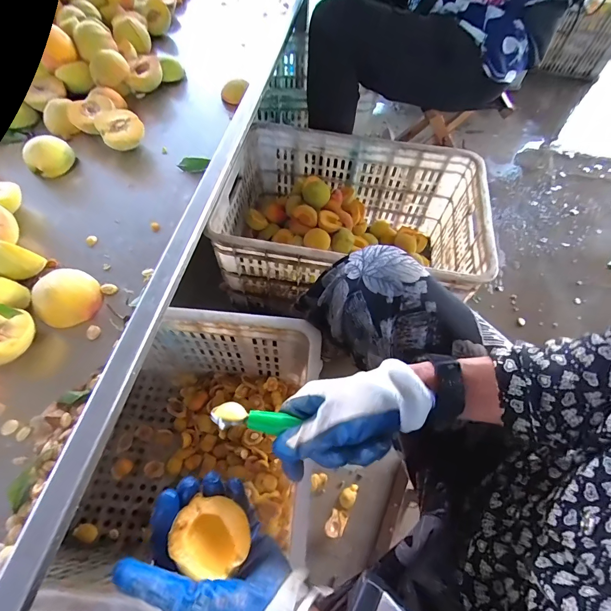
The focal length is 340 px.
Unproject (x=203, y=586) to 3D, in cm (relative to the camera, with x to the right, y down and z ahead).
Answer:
(-7.1, 19.6, 23.7)

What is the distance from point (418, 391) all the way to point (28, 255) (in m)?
0.43

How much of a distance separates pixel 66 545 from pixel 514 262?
1.18 metres

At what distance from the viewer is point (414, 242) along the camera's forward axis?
87.5cm

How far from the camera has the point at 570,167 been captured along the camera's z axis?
1156 mm

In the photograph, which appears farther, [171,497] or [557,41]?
[557,41]

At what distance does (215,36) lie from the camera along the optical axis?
0.78 m

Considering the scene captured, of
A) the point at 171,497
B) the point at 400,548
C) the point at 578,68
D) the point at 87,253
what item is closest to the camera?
the point at 171,497

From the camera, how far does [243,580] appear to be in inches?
9.83

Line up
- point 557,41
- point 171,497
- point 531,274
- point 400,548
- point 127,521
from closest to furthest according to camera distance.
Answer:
point 171,497
point 400,548
point 127,521
point 531,274
point 557,41

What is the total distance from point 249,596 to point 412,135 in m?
1.27

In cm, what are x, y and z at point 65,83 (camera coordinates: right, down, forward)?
(-40.2, -37.3, 56.8)

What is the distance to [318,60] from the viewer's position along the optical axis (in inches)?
30.93

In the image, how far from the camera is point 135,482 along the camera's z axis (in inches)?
24.75

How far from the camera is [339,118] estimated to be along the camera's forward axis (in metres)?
0.93

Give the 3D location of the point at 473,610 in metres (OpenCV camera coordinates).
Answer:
(0.148, 0.269, 0.299)

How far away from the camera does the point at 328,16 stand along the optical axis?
696 millimetres

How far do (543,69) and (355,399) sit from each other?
1.66 metres

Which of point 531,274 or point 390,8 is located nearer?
point 390,8

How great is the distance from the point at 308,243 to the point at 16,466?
613 millimetres

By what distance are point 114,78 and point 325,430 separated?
0.67 m

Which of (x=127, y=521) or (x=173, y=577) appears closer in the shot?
(x=173, y=577)

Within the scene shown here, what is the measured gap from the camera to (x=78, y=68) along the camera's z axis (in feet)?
1.85
